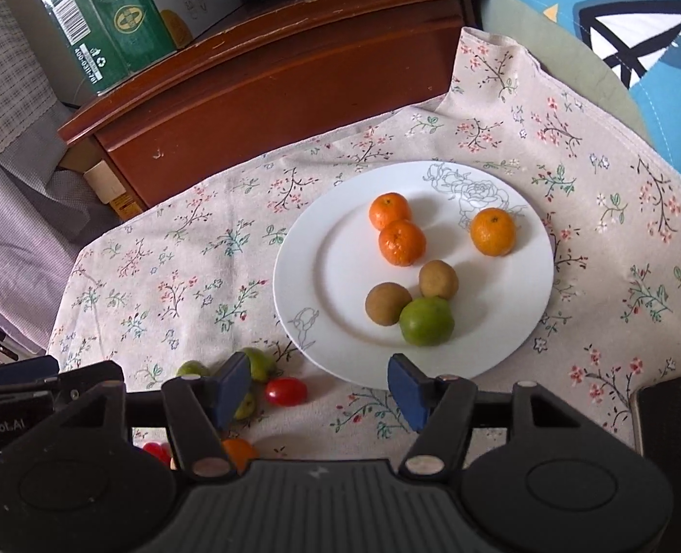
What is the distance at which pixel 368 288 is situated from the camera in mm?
258

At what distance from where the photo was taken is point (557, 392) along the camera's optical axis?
17.9cm

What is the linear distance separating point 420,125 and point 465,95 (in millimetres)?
65

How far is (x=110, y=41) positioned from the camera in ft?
0.805

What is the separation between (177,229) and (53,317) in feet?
1.389

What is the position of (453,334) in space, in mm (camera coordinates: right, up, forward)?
(70, -35, 215)

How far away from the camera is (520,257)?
23.1cm

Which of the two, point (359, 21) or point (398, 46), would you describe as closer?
point (359, 21)

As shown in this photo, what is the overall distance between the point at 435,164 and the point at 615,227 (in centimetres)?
16.4

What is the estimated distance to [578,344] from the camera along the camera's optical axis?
0.189 m

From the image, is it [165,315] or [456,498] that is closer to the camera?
[456,498]

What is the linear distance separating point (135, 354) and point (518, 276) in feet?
1.048

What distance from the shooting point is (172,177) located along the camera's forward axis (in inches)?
15.50

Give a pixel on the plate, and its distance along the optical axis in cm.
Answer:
(313,259), 28.2 cm

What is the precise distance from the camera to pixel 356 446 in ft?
0.643

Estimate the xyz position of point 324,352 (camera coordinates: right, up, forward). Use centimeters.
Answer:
(-1.0, -4.8, 22.6)

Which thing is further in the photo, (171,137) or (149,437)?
(171,137)

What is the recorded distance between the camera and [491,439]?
17.4 centimetres
